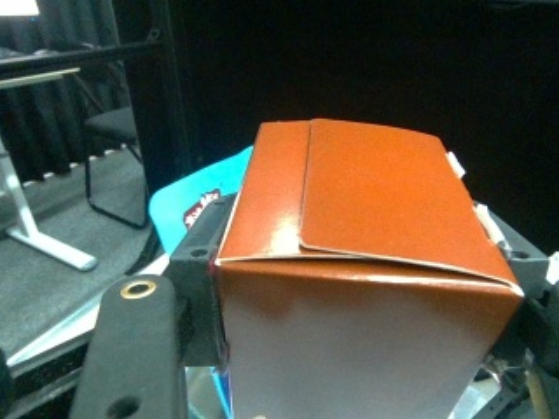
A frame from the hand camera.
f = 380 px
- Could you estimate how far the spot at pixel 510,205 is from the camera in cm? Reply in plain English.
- The spot at pixel 510,205 appears at a camera distance of 110.1cm.
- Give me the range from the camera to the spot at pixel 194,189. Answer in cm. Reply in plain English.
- The camera sees the spot at pixel 194,189 at a depth of 20.4cm.
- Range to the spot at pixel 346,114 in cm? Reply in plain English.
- The photo places the spot at pixel 346,114 at a depth of 122.1cm.
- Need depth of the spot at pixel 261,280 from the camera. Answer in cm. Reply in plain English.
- The spot at pixel 261,280 sits 6.6cm from the camera.
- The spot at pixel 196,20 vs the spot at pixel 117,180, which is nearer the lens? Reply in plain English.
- Of the spot at pixel 196,20 and the spot at pixel 117,180, nearest the camera position is the spot at pixel 196,20.
